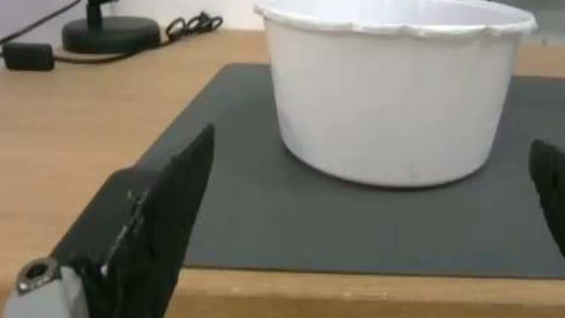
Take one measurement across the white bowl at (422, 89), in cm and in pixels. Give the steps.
Real size ~ 18.1 cm
Edge pixels: (273, 82), (505, 94)
Apparent size = sqrt((505 - 273)**2 + (94 - 82)**2) = 232 px
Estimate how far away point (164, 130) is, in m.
0.40
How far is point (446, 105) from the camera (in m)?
0.29
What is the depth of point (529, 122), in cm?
45.8
